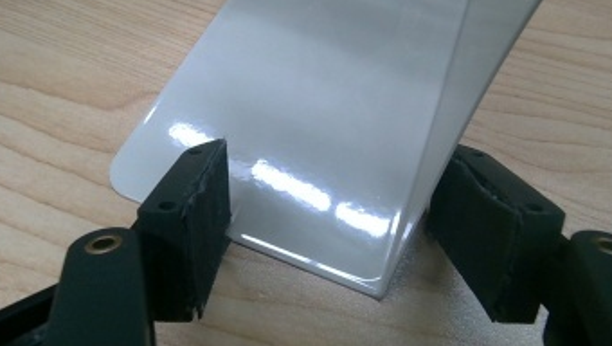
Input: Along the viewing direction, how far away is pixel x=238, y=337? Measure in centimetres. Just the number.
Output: 9.5
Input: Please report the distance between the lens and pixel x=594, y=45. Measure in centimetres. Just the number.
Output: 14.0
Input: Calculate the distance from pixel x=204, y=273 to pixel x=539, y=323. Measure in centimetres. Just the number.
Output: 8.1
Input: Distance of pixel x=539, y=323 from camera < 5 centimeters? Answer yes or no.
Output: No.
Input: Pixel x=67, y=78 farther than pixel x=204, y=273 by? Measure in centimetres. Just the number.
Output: 5.7
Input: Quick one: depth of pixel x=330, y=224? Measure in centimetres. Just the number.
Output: 10.8
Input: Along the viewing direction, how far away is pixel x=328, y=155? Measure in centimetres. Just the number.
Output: 11.8
